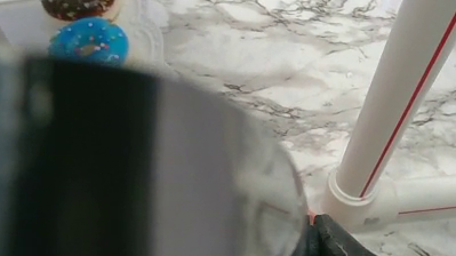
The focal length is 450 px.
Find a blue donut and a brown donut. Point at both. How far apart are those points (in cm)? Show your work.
Blue donut: pixel (88, 41), depth ≈ 33.5 cm
Brown donut: pixel (81, 2), depth ≈ 35.1 cm
Offset in the image plane ≈ 3.7 cm
Depth offset = 35.1 - 33.5 = 1.6 cm
Total distance = sqrt(offset in the image plane^2 + depth offset^2) = sqrt(3.7^2 + 1.6^2) = 4.0 cm
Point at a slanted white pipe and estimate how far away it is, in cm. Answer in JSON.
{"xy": [428, 39], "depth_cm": 16.7}
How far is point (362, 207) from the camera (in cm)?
28.8
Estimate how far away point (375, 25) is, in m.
0.430
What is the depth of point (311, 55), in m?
0.409
